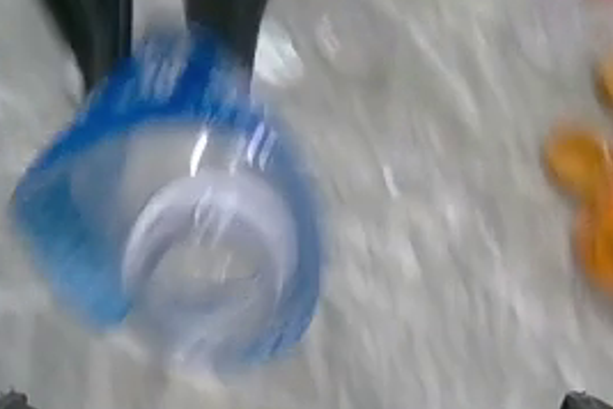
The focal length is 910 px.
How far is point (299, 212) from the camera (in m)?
0.187
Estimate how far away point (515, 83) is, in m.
0.534
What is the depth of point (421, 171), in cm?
49.3
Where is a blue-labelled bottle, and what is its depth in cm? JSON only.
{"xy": [164, 217], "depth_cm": 17.1}
